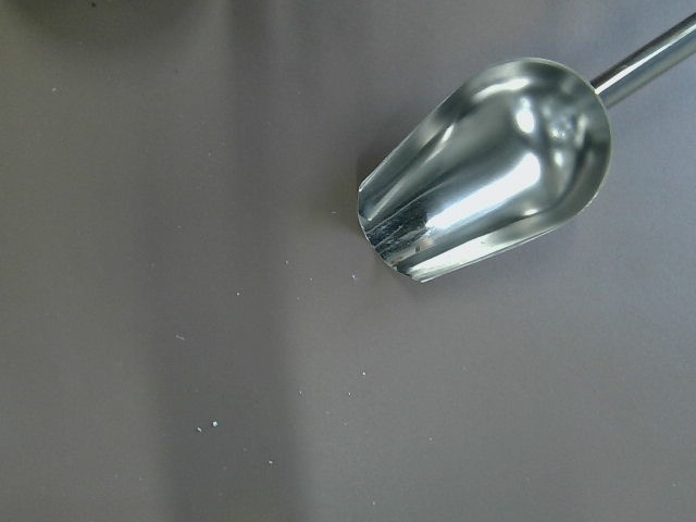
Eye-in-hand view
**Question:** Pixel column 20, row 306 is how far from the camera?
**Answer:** ~32.3 cm

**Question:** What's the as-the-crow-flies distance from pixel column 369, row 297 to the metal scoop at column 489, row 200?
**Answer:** ~9.5 cm

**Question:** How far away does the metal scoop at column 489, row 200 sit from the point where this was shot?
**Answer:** ~29.5 cm

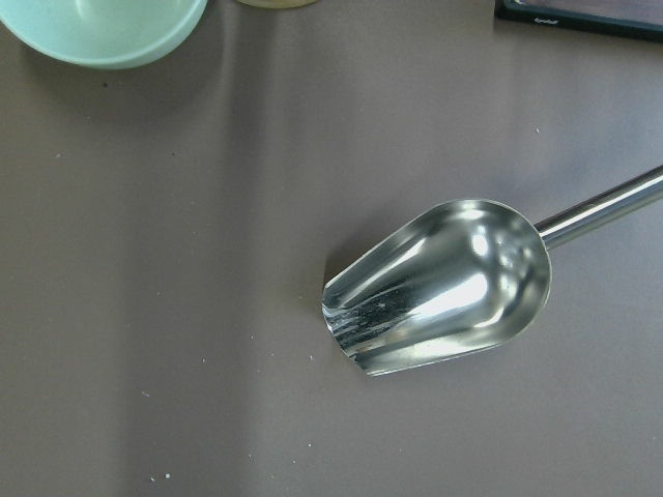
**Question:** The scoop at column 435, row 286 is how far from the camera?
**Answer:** ~31.2 cm

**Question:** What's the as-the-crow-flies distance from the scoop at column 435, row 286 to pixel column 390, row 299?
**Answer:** ~3.1 cm

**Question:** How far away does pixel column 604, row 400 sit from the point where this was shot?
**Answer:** ~34.5 cm

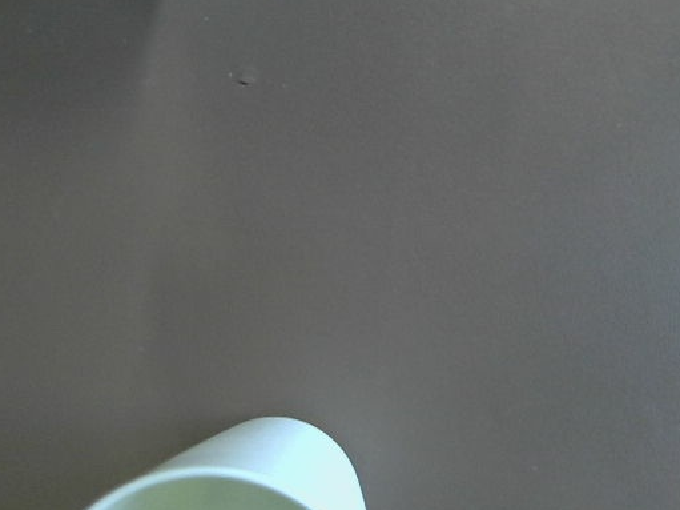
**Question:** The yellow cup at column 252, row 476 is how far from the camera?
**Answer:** ~15.3 cm

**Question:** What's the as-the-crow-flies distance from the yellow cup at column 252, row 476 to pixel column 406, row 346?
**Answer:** ~7.4 cm

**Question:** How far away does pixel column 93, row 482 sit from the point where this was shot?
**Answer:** ~21.5 cm

